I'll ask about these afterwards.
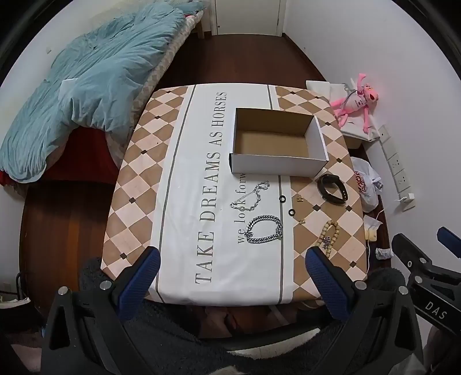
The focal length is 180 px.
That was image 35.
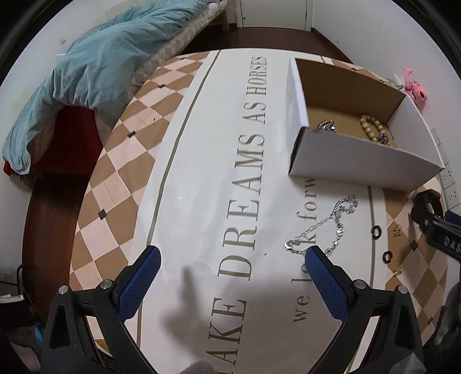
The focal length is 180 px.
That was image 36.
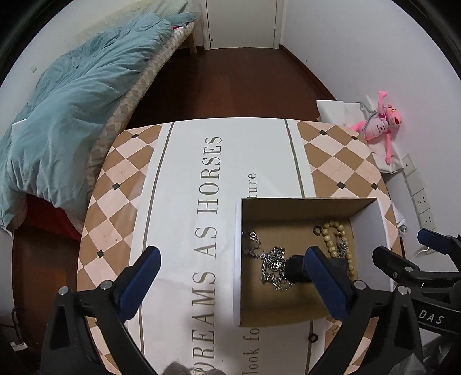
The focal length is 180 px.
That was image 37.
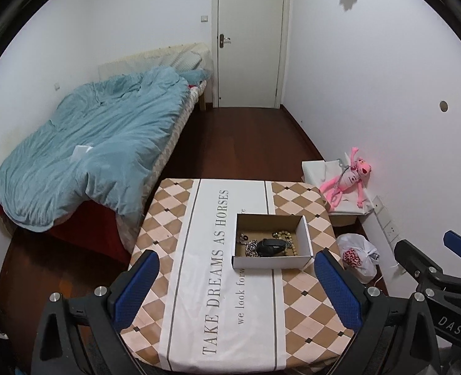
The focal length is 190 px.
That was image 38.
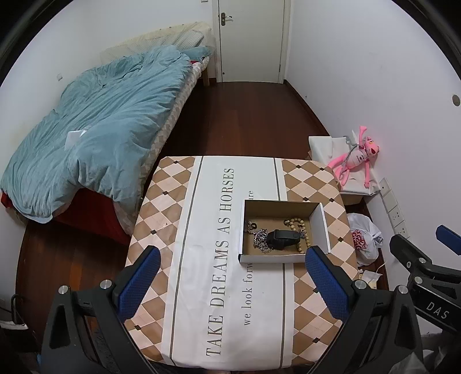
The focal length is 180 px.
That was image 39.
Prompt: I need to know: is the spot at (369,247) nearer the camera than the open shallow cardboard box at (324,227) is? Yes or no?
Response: No.

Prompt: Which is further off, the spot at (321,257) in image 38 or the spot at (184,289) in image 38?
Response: The spot at (184,289) in image 38.

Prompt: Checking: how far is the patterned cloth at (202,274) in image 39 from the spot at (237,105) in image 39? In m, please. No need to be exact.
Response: ~1.69 metres.

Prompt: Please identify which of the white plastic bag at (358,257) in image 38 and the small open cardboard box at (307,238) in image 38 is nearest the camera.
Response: The small open cardboard box.

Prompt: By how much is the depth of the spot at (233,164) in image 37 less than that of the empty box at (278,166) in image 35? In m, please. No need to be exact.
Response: 0.04 metres.

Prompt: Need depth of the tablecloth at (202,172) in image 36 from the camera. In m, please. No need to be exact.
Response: ~0.18 metres.

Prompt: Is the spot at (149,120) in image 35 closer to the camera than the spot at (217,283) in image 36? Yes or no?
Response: No.

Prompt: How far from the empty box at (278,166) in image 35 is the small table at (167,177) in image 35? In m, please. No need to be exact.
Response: ~0.22 metres.

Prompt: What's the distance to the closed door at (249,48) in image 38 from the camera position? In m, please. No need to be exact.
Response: ~1.88 metres.

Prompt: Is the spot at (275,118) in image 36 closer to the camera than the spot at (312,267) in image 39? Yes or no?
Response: No.

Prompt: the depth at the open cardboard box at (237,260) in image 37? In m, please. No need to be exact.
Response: ~0.14 metres.

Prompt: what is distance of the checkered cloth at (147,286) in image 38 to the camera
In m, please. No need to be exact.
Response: ~0.09 metres.

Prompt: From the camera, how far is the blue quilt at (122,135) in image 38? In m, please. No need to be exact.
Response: ~0.62 metres.

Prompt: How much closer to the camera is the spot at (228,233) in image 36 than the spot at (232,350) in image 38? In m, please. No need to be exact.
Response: 0.13 metres.

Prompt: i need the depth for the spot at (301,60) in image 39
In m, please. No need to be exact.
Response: ~1.40 metres.

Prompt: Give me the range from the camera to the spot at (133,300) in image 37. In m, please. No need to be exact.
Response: ~0.07 metres.

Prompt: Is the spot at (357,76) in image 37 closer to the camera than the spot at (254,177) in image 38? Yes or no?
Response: Yes.

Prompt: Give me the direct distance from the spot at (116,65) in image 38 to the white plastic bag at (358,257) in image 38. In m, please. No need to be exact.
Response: ~3.01 metres.

